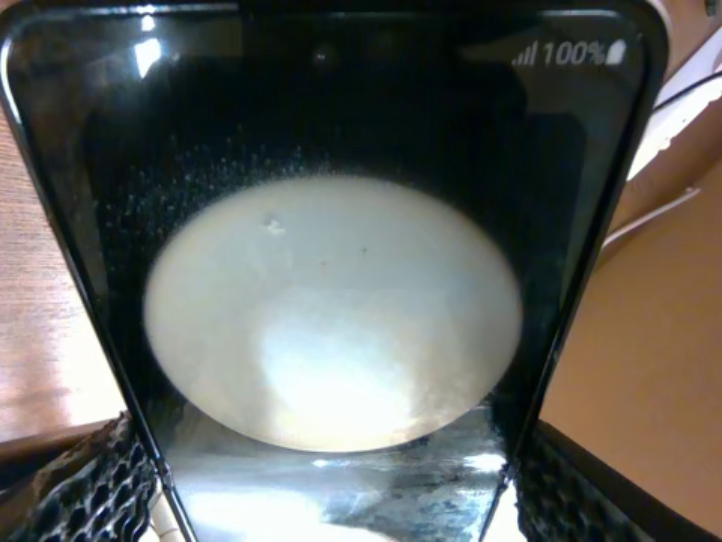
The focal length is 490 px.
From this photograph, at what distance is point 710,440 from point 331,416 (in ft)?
2.780

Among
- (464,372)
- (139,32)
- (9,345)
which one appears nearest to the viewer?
(139,32)

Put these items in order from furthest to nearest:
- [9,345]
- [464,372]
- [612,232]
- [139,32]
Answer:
[612,232] → [9,345] → [464,372] → [139,32]

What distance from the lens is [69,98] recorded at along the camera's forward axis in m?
0.056

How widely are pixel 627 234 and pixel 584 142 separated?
0.794m

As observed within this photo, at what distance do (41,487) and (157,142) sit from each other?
0.048 m

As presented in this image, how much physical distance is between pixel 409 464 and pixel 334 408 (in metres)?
0.020

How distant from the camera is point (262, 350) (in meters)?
0.077

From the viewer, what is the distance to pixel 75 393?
29.3 cm

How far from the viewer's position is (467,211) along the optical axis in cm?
6.6

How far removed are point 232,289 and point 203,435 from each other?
3.2 cm

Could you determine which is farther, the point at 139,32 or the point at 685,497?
the point at 685,497

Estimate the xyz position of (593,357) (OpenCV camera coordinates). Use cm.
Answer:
(39.3, 14.7, 83.7)

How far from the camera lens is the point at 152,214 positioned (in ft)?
0.213

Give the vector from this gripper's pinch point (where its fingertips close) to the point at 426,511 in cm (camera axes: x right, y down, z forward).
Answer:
(1.8, 1.5, 0.4)

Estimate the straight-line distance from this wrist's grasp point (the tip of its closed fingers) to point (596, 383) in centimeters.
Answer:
85.2

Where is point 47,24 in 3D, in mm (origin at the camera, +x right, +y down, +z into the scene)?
(-34, -27, 52)

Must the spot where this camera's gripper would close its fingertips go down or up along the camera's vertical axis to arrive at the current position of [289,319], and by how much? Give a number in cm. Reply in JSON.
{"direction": "up", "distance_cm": 2.7}

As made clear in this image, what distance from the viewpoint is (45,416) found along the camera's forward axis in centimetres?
29.2

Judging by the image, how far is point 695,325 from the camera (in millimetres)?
740

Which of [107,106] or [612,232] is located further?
[612,232]

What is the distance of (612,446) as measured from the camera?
810 millimetres

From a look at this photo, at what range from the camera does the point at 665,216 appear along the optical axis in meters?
0.773

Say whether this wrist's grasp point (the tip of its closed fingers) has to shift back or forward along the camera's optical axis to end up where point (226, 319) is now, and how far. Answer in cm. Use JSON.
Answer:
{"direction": "back", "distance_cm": 2.1}

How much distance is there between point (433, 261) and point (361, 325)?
0.015m

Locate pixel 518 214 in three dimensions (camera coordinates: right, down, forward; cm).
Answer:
(2.1, -0.8, 6.6)

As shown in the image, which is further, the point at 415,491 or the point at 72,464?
the point at 415,491
